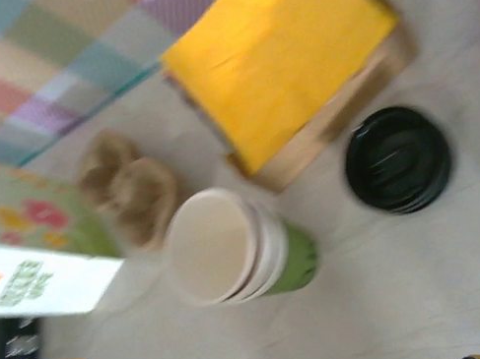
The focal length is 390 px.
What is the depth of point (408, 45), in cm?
35.5
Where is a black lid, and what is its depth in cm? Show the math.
Position in the image: (398, 153)
Opposite edges: (349, 147), (449, 172)
Apparent size = √((449 - 349)² + (172 - 147)²) = 103 px
Real size ≈ 8.9 cm
Depth = focal length × real size / apparent size = 390 × 8.9 / 103 = 33.7 cm
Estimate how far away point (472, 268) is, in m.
0.321
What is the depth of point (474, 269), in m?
0.320
